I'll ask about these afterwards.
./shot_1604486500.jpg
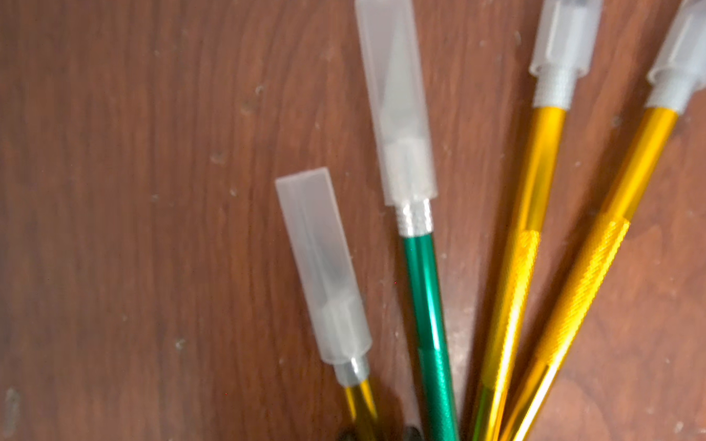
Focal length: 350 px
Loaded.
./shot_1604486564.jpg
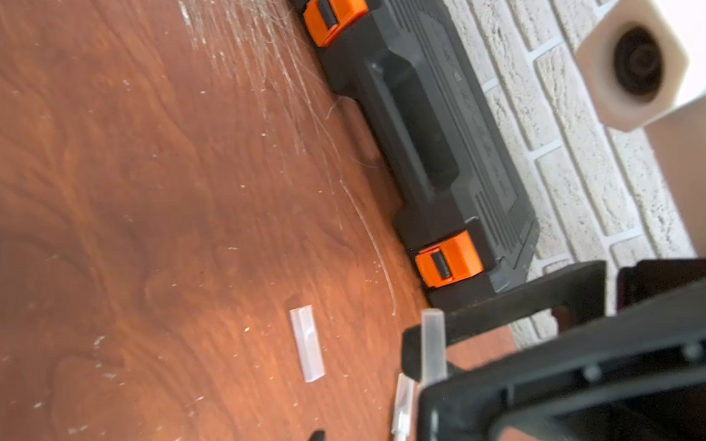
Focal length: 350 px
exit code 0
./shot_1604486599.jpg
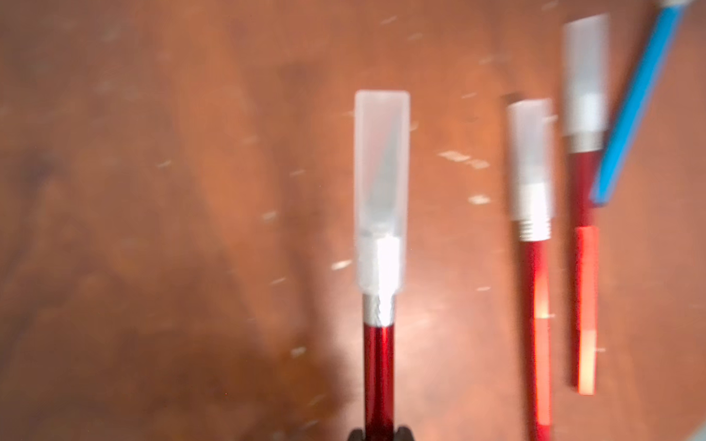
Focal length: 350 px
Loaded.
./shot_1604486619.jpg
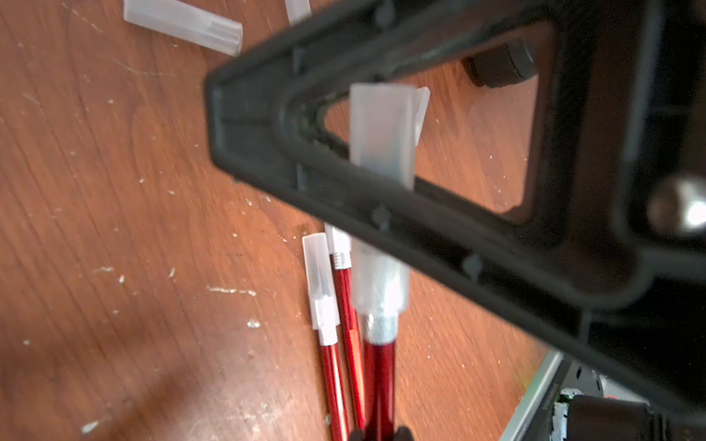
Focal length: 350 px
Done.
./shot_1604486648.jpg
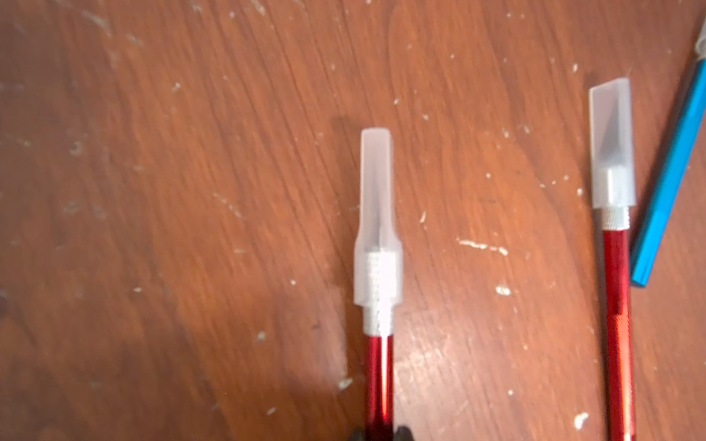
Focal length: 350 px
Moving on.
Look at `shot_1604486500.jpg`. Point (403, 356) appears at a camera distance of 0.09m.
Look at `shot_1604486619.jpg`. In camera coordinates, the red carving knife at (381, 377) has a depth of 0.08m.
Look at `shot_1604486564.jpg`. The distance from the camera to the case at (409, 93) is 0.31m.
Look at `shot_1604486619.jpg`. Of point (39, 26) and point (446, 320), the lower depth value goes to point (39, 26).
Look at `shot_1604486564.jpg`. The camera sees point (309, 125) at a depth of 0.30m.
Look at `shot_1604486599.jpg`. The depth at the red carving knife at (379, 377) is 0.08m.
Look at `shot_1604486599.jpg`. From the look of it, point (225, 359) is 0.10m from the camera.
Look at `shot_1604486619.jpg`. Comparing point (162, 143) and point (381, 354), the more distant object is point (162, 143).
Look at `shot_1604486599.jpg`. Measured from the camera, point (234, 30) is 0.11m away.
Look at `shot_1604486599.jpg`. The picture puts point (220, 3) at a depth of 0.11m.
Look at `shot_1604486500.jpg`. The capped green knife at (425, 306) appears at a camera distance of 0.08m.
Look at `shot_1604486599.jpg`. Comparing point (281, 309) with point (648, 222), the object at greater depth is point (648, 222).
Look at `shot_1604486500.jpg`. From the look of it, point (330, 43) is 0.08m from the camera.
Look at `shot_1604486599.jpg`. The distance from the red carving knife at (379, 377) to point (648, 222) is 0.16m.
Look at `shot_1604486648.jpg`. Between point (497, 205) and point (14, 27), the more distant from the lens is point (497, 205).
